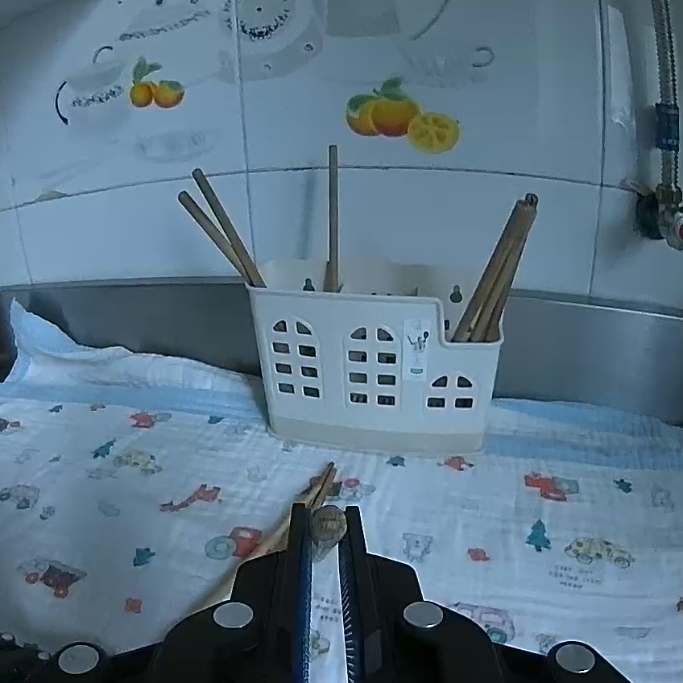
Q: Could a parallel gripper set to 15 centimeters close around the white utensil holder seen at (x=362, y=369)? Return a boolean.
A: False
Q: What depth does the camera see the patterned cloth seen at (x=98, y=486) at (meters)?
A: Maybe 0.388 meters.
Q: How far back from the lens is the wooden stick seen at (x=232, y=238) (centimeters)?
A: Estimated at 34.3 centimeters.
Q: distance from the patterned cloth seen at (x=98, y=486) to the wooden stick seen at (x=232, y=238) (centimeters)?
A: Around 23.1 centimeters.
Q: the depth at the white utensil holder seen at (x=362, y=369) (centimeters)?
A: It's roughly 37.7 centimeters from the lens.
